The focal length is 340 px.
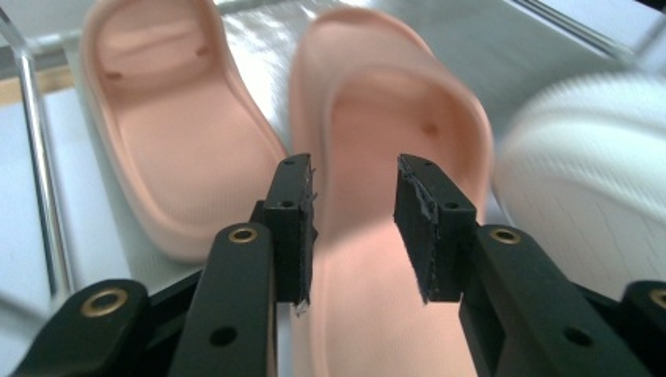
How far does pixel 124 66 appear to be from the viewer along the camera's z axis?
0.23 meters

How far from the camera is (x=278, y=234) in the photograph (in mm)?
80

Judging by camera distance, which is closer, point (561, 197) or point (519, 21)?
point (561, 197)

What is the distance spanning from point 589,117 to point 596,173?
2.3 centimetres

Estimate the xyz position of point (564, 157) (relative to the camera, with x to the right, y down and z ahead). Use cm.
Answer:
(8.9, -1.1, 12.9)

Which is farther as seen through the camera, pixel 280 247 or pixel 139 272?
pixel 139 272

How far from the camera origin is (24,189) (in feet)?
0.66

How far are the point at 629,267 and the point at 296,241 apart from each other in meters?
0.12

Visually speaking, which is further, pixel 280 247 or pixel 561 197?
pixel 561 197

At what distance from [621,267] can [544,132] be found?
0.187 feet

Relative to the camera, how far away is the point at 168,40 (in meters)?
0.24

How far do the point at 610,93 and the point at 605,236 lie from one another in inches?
2.13

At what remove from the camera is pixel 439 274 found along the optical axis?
3.33 inches

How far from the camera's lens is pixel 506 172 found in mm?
154

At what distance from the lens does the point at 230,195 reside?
0.17 m

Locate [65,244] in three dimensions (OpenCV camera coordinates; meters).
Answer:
(-0.145, 0.031, 0.183)

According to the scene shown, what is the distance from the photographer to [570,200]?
13.1 cm

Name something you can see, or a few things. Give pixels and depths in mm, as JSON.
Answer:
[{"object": "white sneaker", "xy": [581, 181], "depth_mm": 125}]
